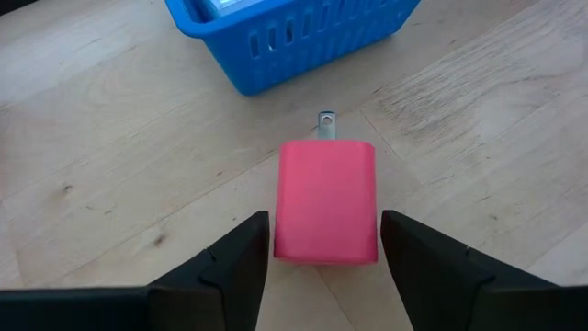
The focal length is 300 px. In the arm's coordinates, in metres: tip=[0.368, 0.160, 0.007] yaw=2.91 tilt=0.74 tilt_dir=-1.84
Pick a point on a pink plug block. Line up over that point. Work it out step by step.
Pink plug block: at (327, 207)
Spot straight below the gripper: (324, 220)
Gap right in the picture ≈ -0.001 m
Gap up in the picture ≈ 0.000 m
Picture right, in the arm's axes = (cos(yaw), sin(yaw)) = (cos(2.91), sin(2.91)) = (-0.973, 0.230)
Picture up, in the arm's axes = (-sin(yaw), cos(yaw)) = (-0.230, -0.973)
Move = gap right × picture right + gap up × picture up = -0.001 × (-0.973, 0.230) + 0.000 × (-0.230, -0.973) = (0.001, 0.000) m
Target = tip + move = (0.368, 0.160) + (0.001, 0.000) = (0.369, 0.160) m
Distance to move = √(0.001² + 0.000²) = 0.001 m
Lined up already (within 0.02 m)? 0.001 < 0.02, so yes
